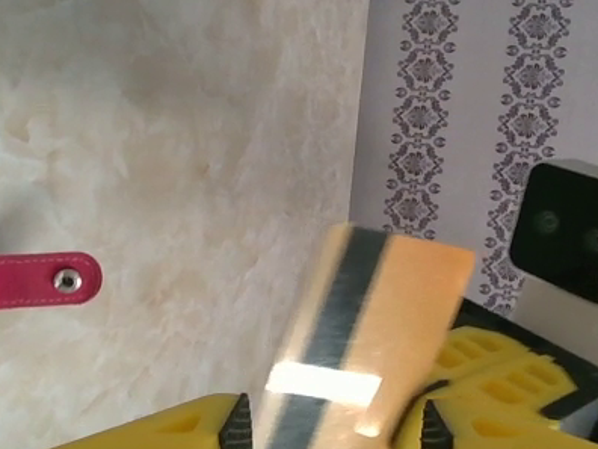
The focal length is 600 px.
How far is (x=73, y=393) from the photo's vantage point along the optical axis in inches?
11.47

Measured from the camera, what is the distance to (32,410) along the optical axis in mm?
266

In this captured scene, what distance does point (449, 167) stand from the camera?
74.4 cm

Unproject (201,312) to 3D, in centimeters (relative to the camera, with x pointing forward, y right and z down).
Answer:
(40.6, -6.5, 5.9)

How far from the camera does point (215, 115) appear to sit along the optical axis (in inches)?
15.25

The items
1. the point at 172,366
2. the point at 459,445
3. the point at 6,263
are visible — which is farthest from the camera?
the point at 172,366

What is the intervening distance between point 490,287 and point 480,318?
55.8 cm

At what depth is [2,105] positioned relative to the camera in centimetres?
22.9

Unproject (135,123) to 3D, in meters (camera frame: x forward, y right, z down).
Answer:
(0.308, -0.084, -0.052)

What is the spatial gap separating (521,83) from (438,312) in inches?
25.59

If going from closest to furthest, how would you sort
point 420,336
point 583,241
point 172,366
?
1. point 420,336
2. point 583,241
3. point 172,366

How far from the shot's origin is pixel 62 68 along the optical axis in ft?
0.840

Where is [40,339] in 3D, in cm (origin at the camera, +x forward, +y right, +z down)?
(26.5, -11.2, 5.0)

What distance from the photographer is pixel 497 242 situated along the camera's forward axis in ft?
2.404

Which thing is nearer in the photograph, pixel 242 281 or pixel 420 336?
pixel 420 336

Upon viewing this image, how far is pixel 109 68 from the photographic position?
28.5 centimetres

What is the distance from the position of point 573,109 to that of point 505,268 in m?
0.210

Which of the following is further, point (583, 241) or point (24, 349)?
point (24, 349)

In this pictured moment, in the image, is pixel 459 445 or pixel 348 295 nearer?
pixel 459 445

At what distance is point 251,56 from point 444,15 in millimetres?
400

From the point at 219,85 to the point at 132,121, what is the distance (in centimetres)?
9.6

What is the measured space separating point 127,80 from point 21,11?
0.234 feet

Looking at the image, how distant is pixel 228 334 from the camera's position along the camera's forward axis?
1.482 feet
